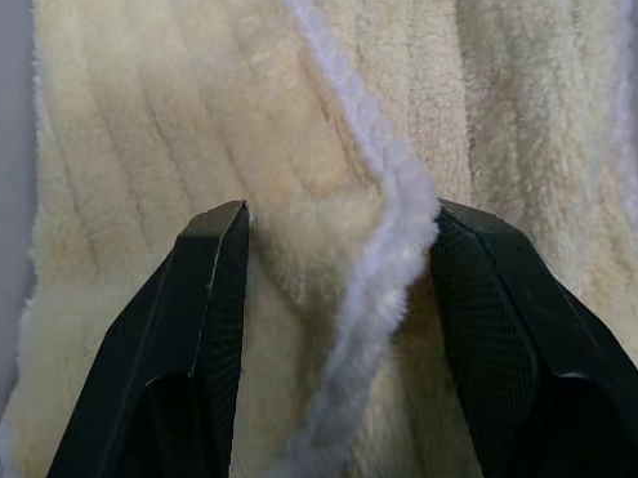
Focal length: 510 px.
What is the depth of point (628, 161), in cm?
9.2
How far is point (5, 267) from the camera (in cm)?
12.0
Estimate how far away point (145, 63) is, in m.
0.12
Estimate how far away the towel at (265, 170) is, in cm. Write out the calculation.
True size ≈ 13.3 cm
Endpoints: (38, 170), (636, 170)
Apparent size = 636 − 38 = 598 px
Distance = focal length × true size ÷ apparent size = 510 × 13.3 ÷ 598 = 11.3 cm
